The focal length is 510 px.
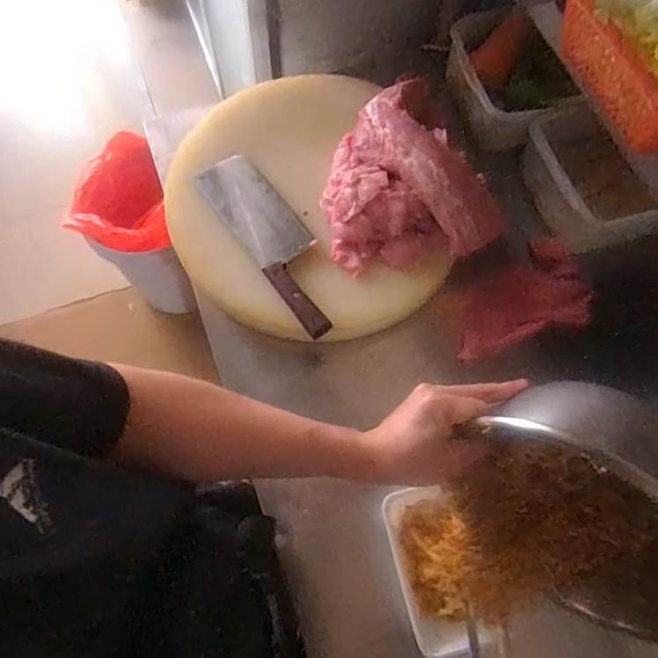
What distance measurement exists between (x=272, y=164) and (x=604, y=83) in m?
0.479

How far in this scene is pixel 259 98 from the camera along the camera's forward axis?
0.757m

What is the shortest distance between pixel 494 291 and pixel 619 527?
1.062ft

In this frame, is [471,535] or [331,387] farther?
[331,387]

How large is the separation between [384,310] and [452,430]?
0.824 feet

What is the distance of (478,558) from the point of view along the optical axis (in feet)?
1.554

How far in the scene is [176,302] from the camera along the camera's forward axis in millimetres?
1509

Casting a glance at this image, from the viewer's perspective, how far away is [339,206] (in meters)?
0.658

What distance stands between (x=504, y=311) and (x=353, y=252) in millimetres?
214

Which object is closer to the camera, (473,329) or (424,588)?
(424,588)

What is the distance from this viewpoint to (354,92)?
774mm

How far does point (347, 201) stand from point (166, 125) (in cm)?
33.4

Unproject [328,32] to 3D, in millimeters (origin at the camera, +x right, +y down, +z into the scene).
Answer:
(-1, -508, 872)

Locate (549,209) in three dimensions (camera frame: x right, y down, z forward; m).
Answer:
(0.298, -0.161, 0.690)

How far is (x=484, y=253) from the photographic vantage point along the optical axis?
69.8 cm

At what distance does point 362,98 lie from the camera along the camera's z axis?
0.778 meters

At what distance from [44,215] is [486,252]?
1.561m

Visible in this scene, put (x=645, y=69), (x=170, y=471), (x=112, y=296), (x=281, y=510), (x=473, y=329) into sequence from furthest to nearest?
(x=112, y=296) > (x=473, y=329) > (x=281, y=510) > (x=645, y=69) > (x=170, y=471)

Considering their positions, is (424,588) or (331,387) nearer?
(424,588)

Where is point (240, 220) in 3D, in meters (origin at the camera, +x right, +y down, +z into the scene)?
(-0.118, -0.145, 0.682)

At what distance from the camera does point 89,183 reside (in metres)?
1.243

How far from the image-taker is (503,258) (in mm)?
699

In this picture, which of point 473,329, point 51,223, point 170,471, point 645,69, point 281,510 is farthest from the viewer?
point 51,223
